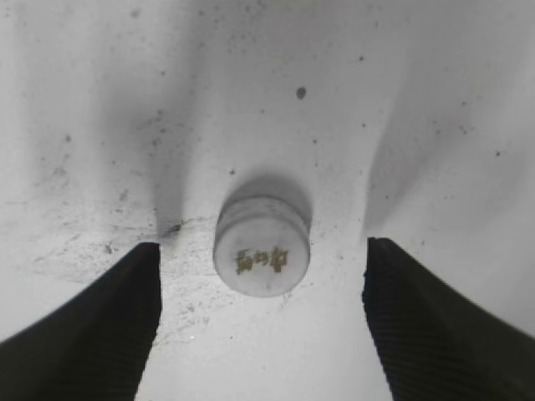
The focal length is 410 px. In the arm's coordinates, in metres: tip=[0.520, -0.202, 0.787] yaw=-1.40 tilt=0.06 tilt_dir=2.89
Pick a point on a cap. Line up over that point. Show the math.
Cap: pixel (261, 246)
Spot straight below the gripper: (265, 266)
Error right in the image ≈ -0.002 m
Error up in the image ≈ 0.007 m
Image right, in the arm's axes = (cos(yaw), sin(yaw)) = (cos(-1.40), sin(-1.40)) = (0.170, -0.985)
Image up, in the arm's axes = (-sin(yaw), cos(yaw)) = (0.985, 0.170)
Move = error right × image right + error up × image up = -0.002 × (0.170, -0.985) + 0.007 × (0.985, 0.170) = (0.007, 0.003) m
Target = tip + move = (0.520, -0.202) + (0.007, 0.003) = (0.527, -0.199) m
Distance to move = √(0.007² + 0.003²) = 0.008 m
Lined up to begin with (within 0.02 m)? 0.008 < 0.02, so yes
